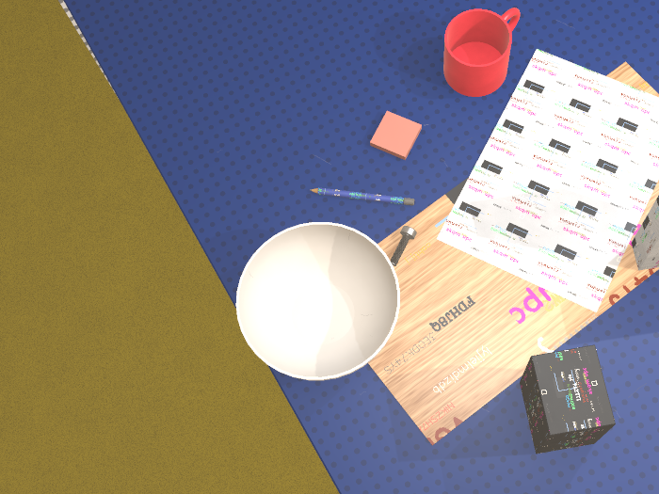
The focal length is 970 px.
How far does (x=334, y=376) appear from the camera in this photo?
1.081 m

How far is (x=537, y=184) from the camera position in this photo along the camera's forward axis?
1.208 metres

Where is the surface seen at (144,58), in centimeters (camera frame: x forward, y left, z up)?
(132.5, 25.2, 25.6)

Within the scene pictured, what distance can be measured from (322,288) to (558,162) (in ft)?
1.103

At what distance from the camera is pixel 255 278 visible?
1.157m

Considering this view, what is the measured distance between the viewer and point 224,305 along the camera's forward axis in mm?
2190

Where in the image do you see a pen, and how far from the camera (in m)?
(363, 196), 1.217 m

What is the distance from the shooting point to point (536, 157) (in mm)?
1220

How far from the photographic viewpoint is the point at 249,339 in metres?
1.115

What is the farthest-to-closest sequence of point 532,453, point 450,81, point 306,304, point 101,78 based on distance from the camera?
point 101,78 > point 450,81 > point 306,304 > point 532,453

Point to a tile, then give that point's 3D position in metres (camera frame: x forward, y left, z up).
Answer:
(395, 135), at (1.240, -0.085, 0.143)

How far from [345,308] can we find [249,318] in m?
0.118

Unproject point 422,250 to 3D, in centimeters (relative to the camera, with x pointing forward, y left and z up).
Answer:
(119.2, -11.4, -0.5)

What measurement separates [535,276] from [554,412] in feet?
0.751

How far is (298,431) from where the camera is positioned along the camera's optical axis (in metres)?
2.077

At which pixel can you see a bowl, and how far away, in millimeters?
(318,300), 1178 millimeters

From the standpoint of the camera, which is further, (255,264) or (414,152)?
(414,152)

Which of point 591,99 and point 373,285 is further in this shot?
point 591,99

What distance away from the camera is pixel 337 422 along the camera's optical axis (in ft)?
3.713

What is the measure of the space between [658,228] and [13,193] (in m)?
1.704
